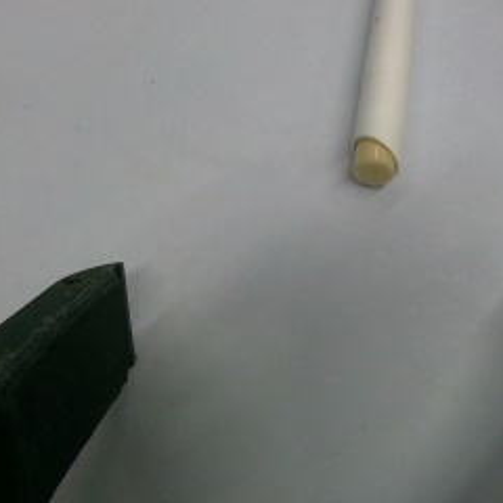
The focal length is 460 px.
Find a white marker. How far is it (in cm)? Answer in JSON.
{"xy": [384, 89], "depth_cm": 12.4}
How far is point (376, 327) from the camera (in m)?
0.10
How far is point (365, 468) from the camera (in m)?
0.09
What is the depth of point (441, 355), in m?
0.10
